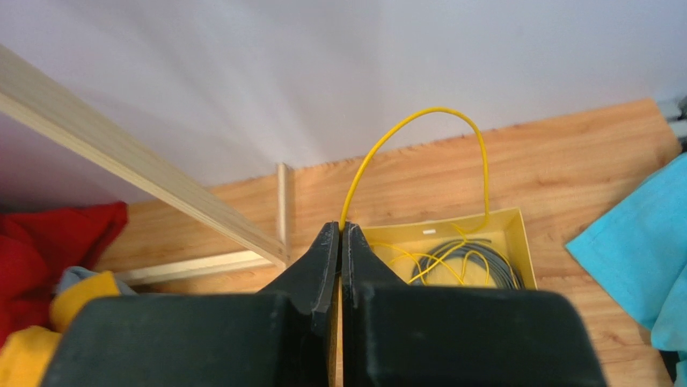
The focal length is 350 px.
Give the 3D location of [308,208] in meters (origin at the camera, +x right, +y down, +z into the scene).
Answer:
(-0.042, 0.022, 0.484)

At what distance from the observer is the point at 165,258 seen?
0.511m

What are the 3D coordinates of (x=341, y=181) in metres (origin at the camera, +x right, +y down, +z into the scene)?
(0.004, -0.015, 0.488)

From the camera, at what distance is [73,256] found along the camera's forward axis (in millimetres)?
501

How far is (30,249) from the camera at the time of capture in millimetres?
436

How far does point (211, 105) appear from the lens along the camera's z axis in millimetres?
382

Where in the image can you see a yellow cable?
[418,114]

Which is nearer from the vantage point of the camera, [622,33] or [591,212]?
[622,33]

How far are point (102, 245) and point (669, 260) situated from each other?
723 mm

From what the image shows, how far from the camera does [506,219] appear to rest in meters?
0.371

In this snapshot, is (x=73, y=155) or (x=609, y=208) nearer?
(x=609, y=208)

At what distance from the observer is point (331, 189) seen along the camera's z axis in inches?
19.18

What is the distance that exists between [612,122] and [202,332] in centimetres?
53.5

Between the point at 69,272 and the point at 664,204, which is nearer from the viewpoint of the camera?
the point at 664,204

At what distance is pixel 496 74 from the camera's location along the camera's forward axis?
36.9cm

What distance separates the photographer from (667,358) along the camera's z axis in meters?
0.318

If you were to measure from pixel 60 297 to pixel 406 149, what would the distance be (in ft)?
1.513

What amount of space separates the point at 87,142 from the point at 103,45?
17.2cm
